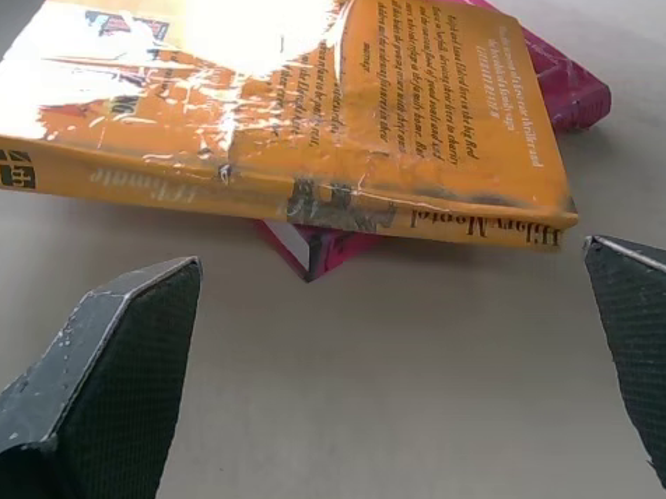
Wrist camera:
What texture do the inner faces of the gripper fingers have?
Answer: They have a fine, ridged texture.
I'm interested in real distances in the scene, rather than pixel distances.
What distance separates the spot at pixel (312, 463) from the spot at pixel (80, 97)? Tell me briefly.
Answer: I get 152 mm.
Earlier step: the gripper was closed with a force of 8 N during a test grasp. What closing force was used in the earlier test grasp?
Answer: The test grasp used a closing force of 8 N.
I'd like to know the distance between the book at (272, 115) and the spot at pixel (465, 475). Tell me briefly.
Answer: Approximately 147 mm.
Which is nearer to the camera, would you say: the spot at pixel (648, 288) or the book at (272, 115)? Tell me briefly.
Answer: Closer: the spot at pixel (648, 288)
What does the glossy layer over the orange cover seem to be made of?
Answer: It seems to be a clear plastic film, with wrinkles that catch the light.
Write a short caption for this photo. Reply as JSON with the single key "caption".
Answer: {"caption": "An orange book lying across a dark pink one, seen between two gripper fingers"}
